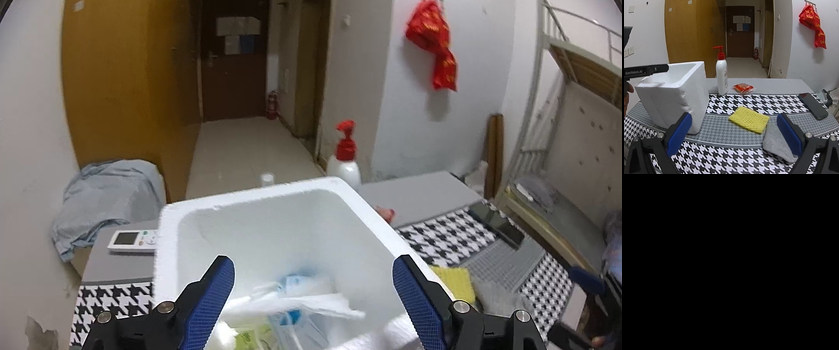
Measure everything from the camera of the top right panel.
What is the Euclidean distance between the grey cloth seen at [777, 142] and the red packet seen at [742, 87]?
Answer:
I get 11.0 in.
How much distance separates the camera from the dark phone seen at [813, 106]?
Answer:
Its depth is about 12.1 in.
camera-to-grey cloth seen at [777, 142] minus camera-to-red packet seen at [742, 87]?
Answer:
Approximately -9.2 in.
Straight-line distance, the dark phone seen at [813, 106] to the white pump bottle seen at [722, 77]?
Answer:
Approximately 15.5 in.
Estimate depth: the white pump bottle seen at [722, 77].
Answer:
Close to 15.4 in.
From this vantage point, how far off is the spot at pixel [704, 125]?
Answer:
11.4 in, roughly.
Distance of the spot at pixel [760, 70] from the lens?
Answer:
The camera is 106.2 in from the spot at pixel [760, 70].
